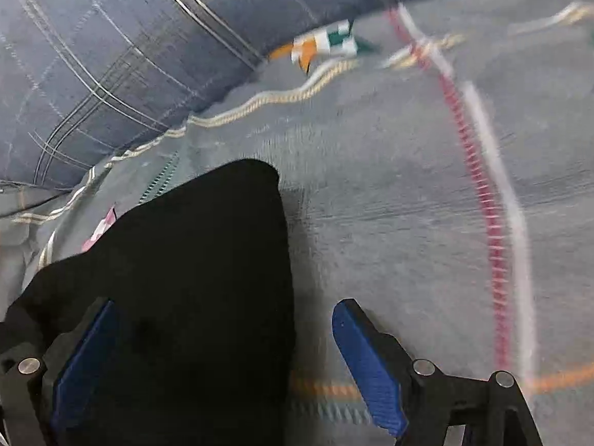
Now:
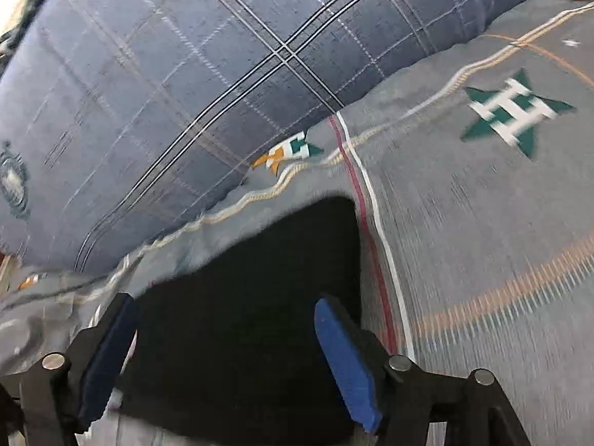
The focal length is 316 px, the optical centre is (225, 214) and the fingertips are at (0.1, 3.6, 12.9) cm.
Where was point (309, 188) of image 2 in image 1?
[363, 95]
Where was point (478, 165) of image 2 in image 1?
out of view
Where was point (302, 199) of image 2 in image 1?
[352, 109]
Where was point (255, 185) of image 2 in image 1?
[271, 84]
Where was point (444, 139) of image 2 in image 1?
[574, 77]
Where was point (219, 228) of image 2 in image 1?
[214, 137]
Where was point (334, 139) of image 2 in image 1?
[396, 37]
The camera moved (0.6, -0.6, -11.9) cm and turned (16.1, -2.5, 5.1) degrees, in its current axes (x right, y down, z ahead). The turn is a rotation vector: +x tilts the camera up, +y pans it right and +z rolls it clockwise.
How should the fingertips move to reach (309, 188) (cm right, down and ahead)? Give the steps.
In image 1: (363, 95)
Lens distortion: too large to triangulate
Estimated depth ≈ 29.6 cm
Right of the camera ≈ 8.1 cm
Down from the camera ≈ -2.5 cm
From the fingertips = (right, down, depth) - fingertips = (8.1, -2.5, 29.6) - (0.1, 3.6, 12.9) = (8.0, -6.1, 16.7) cm
If I closed now, would that point be between the fingertips? no
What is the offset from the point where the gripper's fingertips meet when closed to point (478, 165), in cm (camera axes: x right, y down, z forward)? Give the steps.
In image 1: out of view, so can't triangulate
Estimated depth ≈ 16.5 cm
Right of the camera ≈ 17.6 cm
Down from the camera ≈ -3.4 cm
From the fingertips = (right, down, depth) - fingertips = (17.6, -3.4, 16.5) - (0.1, 3.6, 12.9) = (17.5, -7.0, 3.6) cm
If I closed now, would that point be between the fingertips? no
